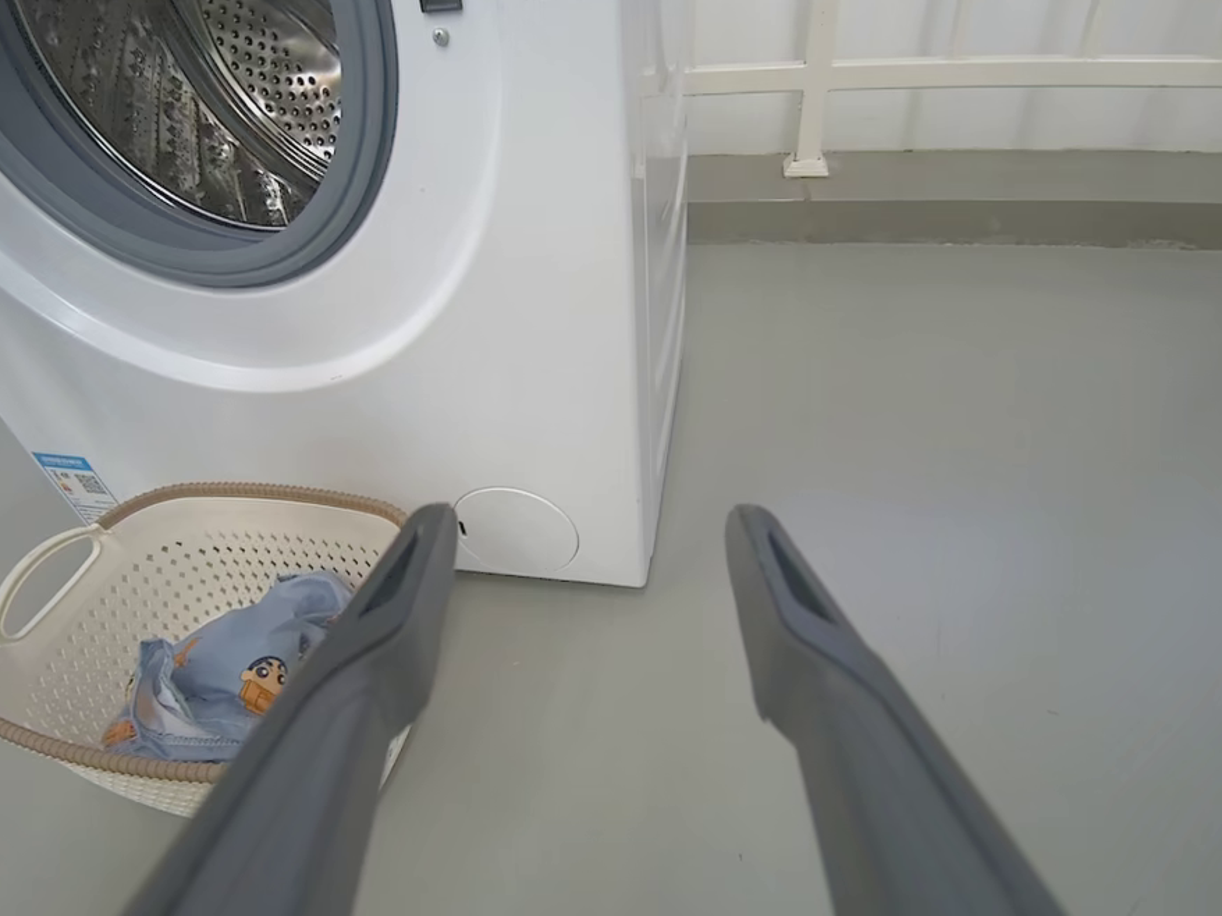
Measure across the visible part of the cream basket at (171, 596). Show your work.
Real size ≈ 22.4 cm
Edge pixels: (52, 758), (254, 484)
Size in the image = √((254 − 52)² + (758 − 484)²) = 340 px
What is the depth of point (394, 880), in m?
0.43
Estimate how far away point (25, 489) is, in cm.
79.8
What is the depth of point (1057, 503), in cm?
61.5
